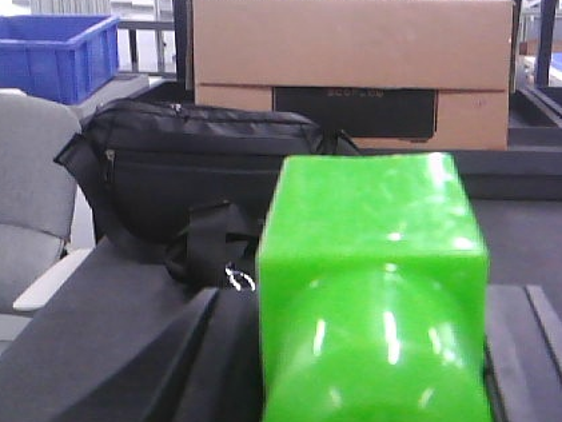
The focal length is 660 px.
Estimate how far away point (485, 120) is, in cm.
100.9
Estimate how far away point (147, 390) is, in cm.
7.8
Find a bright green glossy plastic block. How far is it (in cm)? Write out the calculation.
Pixel: (373, 234)
Edge pixels: (259, 327), (485, 322)
Apparent size = √((485 − 259)² + (327 − 322)²) = 226 px
Physical size ≈ 2.9 cm
Distance = focal length × physical size / apparent size = 660 × 2.9 / 226 = 8.5 cm
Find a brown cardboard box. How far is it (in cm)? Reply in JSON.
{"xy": [349, 46], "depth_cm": 97.0}
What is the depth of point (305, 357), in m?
0.077
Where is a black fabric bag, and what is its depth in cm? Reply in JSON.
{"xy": [202, 166], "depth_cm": 74.8}
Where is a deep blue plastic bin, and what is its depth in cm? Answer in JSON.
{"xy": [32, 67], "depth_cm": 164.6}
